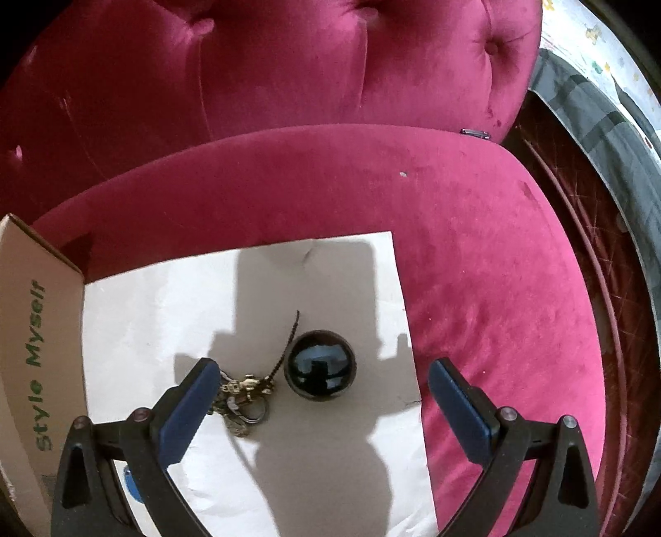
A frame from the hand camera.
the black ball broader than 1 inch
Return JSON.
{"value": true}
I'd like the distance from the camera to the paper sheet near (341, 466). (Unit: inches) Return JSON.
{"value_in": 5.2}
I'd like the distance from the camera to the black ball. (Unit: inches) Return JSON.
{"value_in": 4.7}
